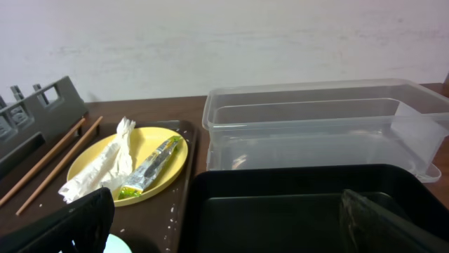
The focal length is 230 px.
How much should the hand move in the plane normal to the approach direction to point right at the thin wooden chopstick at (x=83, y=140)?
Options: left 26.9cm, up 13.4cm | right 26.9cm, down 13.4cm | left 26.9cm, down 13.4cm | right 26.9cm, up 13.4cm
left 26.9cm, down 13.4cm
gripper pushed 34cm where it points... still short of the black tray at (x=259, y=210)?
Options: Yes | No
No
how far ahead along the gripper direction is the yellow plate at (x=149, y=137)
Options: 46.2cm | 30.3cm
30.3cm
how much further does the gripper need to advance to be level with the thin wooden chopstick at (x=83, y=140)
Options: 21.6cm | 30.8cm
30.8cm
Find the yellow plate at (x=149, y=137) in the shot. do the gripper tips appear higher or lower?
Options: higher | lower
lower
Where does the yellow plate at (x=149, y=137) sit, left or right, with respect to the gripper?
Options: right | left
left
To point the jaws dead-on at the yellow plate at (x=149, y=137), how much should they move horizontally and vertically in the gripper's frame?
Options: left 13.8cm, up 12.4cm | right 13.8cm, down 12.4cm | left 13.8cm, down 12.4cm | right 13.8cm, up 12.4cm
left 13.8cm, down 12.4cm
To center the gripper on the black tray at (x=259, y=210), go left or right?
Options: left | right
right
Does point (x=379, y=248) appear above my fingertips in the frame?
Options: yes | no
no
